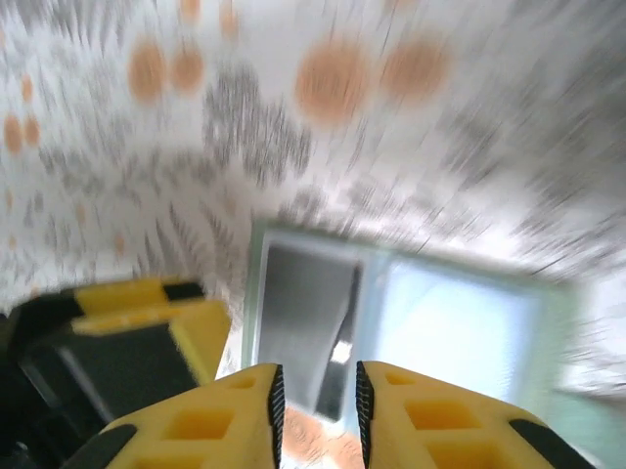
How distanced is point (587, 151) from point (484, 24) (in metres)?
0.06

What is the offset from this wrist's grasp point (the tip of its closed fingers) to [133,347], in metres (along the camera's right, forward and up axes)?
(-0.068, 0.046, -0.006)

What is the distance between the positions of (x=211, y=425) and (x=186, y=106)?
219mm

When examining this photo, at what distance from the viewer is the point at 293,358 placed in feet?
0.69

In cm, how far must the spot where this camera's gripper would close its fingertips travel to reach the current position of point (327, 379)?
11.5

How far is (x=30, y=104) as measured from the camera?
13.75 inches

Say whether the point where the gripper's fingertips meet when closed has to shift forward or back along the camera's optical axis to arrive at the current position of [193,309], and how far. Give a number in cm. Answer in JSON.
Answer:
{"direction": "forward", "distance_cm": 7.5}

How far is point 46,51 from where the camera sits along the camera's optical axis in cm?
32.5

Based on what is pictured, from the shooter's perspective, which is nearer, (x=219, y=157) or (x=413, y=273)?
(x=413, y=273)

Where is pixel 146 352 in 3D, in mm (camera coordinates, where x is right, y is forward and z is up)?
(-64, 142, -44)

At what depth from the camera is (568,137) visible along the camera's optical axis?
14.2 centimetres

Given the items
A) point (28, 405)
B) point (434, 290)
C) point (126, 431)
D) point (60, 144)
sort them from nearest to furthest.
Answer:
point (126, 431) < point (28, 405) < point (434, 290) < point (60, 144)

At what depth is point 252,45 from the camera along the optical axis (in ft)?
0.70

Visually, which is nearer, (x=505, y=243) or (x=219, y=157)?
(x=505, y=243)

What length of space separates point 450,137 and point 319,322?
4.32 inches

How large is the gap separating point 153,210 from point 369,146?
171 mm

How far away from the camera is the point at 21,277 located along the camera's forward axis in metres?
0.40

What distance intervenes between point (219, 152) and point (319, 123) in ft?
0.24

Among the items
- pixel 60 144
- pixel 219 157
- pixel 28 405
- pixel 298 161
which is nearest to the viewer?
pixel 28 405

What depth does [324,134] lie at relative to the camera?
195 millimetres

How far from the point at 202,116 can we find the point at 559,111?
191mm

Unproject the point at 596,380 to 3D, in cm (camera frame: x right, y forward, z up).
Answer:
(10.9, 14.6, -5.7)

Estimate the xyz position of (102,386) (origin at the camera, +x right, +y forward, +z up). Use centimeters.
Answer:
(-7.5, 13.3, -5.3)

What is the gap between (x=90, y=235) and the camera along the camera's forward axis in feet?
1.06

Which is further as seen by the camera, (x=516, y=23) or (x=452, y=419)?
(x=516, y=23)

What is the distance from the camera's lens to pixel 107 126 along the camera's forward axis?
0.29 metres

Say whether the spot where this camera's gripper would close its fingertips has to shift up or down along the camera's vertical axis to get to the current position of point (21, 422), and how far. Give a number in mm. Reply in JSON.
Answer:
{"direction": "down", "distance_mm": 31}
